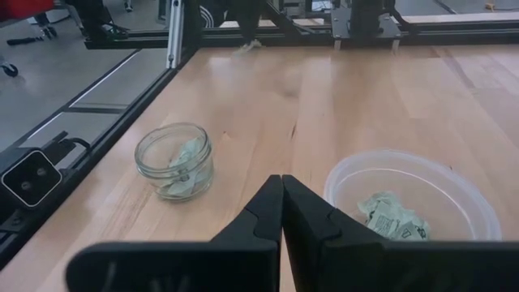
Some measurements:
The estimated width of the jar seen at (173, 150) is 64 mm.
